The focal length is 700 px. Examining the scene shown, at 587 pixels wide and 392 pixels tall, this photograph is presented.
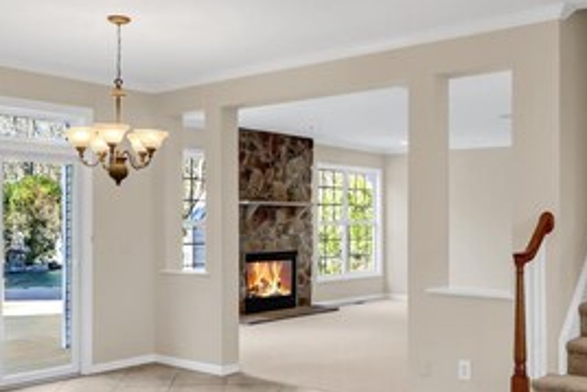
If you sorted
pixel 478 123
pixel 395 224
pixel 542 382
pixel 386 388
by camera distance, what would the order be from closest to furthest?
pixel 542 382 < pixel 386 388 < pixel 478 123 < pixel 395 224

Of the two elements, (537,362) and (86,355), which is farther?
(86,355)

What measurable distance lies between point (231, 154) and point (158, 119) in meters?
0.94

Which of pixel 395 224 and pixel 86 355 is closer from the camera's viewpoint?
pixel 86 355

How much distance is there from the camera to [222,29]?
4.77 meters

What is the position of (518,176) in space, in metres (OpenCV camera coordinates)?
(1.43, -0.12, 4.32)

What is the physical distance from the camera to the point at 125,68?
6.05m

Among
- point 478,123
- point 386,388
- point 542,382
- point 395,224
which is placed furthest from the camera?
point 395,224

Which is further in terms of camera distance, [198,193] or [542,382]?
[198,193]

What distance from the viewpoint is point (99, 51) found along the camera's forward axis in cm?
542

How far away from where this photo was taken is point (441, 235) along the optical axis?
15.3ft

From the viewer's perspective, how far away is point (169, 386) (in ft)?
18.9

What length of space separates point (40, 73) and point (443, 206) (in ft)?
11.5

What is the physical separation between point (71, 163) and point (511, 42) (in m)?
3.86

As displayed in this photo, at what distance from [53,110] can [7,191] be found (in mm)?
767

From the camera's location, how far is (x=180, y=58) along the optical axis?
221 inches

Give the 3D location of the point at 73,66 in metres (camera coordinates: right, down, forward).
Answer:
(-1.79, -1.05, 5.94)

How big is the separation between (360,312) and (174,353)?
14.5 ft

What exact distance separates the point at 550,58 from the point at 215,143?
10.0 feet

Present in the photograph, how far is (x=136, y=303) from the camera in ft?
21.5

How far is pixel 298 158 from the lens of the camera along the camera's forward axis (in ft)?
35.5

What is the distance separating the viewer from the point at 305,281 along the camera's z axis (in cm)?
1083

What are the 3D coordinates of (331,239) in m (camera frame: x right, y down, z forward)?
(0.67, 0.74, 11.60)
